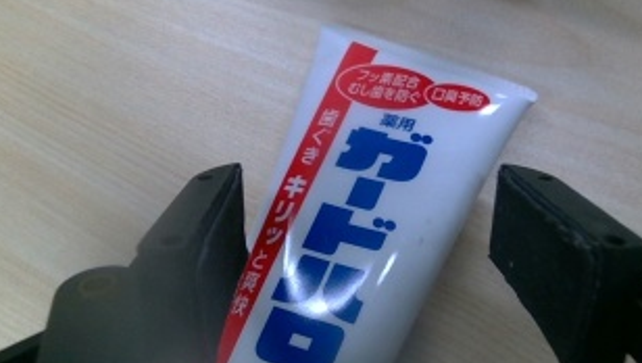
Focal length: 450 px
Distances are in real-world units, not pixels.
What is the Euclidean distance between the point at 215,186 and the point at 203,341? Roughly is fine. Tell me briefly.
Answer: About 28 mm.
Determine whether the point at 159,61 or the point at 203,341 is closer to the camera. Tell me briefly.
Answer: The point at 203,341 is closest.
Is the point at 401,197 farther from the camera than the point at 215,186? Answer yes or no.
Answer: yes
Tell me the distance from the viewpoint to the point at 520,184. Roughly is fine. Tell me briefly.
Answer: Roughly 87 mm from the viewpoint.
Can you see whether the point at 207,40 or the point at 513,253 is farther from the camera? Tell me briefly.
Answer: The point at 207,40 sits farther back.
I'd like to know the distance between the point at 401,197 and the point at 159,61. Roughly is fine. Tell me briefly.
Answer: Roughly 93 mm in a straight line.
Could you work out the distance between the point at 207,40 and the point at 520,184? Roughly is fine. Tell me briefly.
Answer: It comes to 106 mm.
